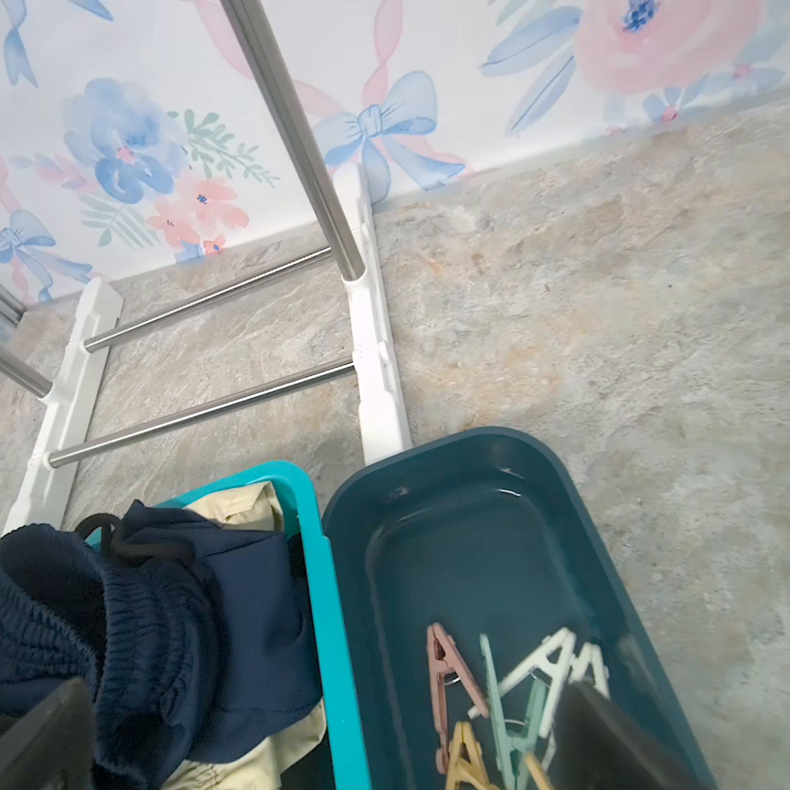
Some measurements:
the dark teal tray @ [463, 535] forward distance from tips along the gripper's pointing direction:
0.230 m
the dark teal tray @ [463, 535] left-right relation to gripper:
right
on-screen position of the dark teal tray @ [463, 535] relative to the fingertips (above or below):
above
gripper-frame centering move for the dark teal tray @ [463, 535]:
right: 0.093 m, down: 0.138 m
